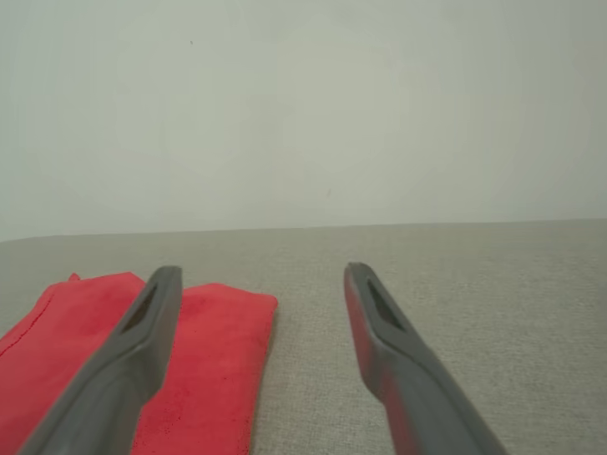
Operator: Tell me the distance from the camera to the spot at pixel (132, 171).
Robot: about 72.6 centimeters
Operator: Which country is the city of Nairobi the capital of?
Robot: Kenya
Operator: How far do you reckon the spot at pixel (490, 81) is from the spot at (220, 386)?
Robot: about 51.8 centimeters
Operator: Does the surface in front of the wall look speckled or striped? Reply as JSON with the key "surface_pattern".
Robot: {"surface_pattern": "speckled"}
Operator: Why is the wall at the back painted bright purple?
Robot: The wall isn't purple; it's a pale, greyish off-white.
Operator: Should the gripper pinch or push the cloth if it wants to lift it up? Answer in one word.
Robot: Pinch
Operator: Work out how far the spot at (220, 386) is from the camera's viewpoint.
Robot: about 23.1 centimeters
